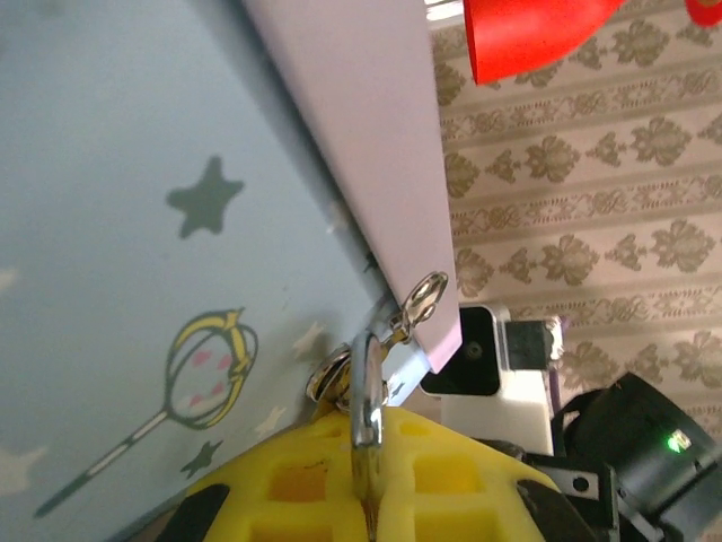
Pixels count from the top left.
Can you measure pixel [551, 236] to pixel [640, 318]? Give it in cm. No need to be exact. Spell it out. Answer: fifteen centimetres
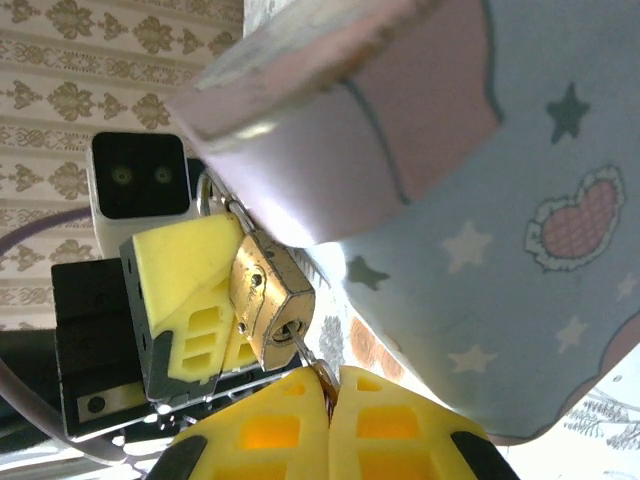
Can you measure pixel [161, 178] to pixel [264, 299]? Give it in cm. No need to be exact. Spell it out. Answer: twelve centimetres
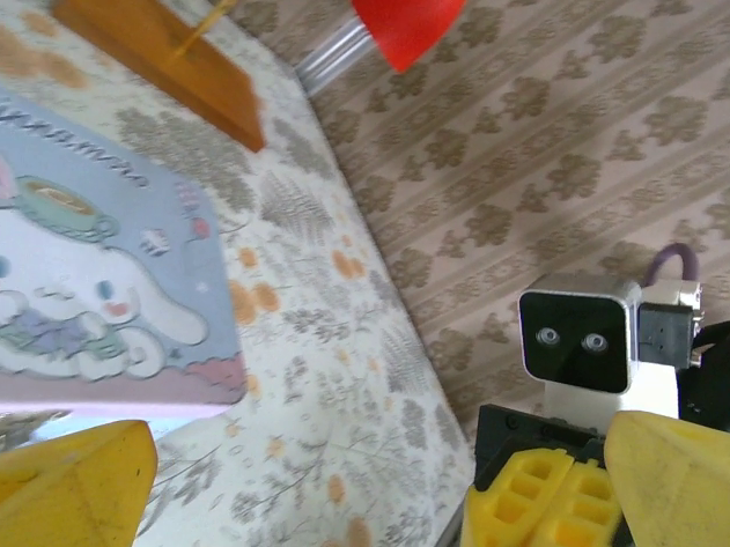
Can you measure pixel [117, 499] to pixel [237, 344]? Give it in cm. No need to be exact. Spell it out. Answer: fourteen centimetres
